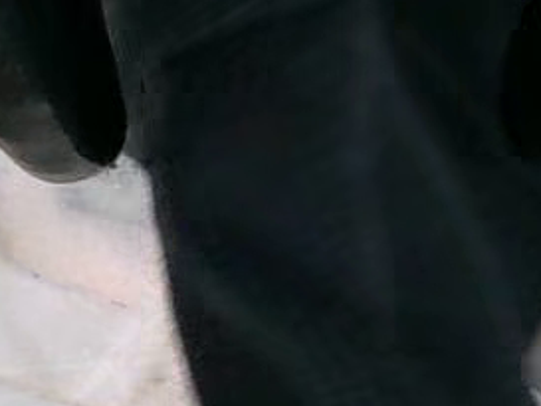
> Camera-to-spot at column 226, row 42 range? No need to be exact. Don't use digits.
Eight centimetres
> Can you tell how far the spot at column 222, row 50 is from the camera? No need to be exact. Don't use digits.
Eight centimetres
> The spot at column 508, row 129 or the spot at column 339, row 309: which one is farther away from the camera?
The spot at column 508, row 129
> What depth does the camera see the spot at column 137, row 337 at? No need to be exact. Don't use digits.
Ninety-one centimetres
